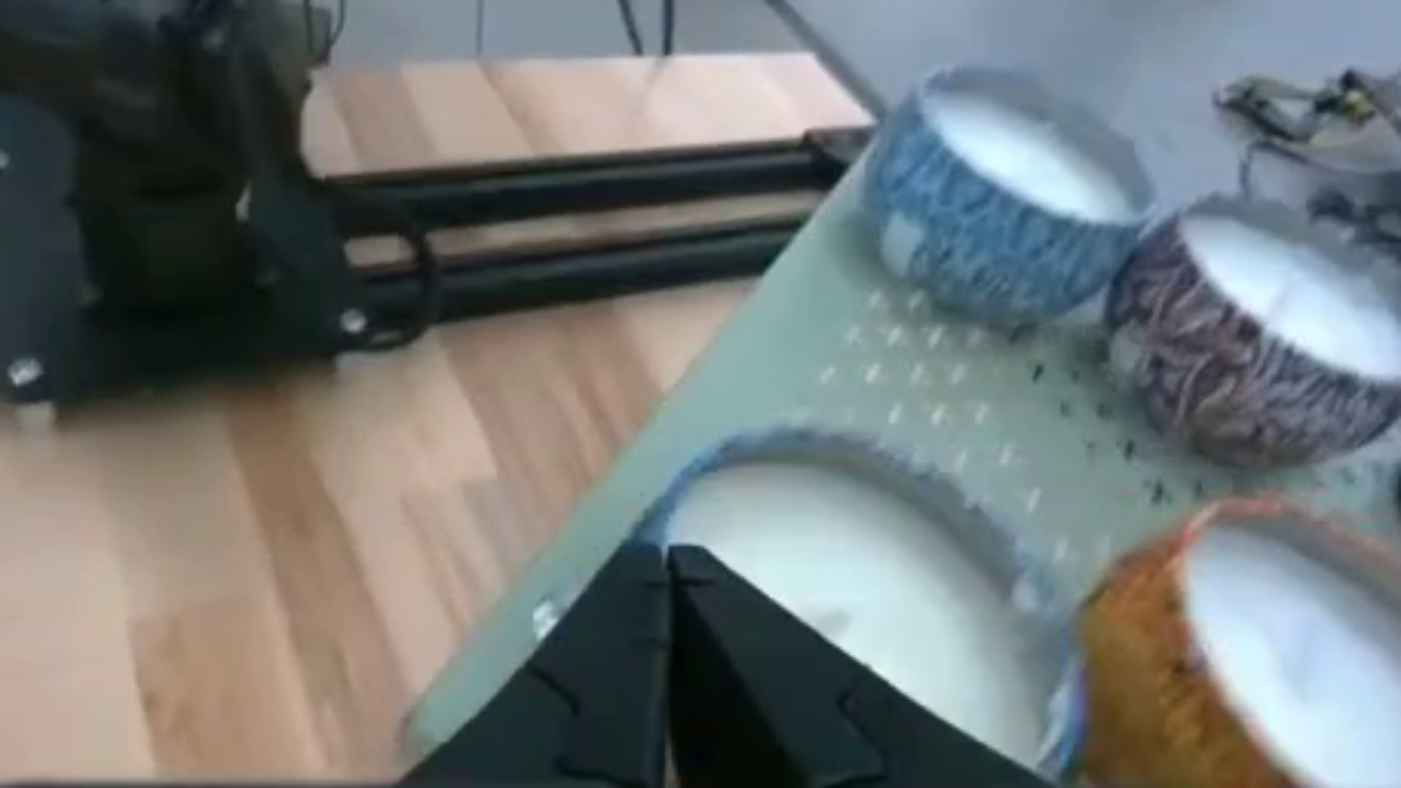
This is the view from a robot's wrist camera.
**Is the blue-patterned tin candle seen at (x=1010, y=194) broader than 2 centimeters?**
yes

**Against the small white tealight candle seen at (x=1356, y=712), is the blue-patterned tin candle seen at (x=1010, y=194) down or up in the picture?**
up

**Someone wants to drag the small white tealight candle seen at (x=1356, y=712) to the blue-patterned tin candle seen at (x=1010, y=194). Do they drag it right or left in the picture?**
left

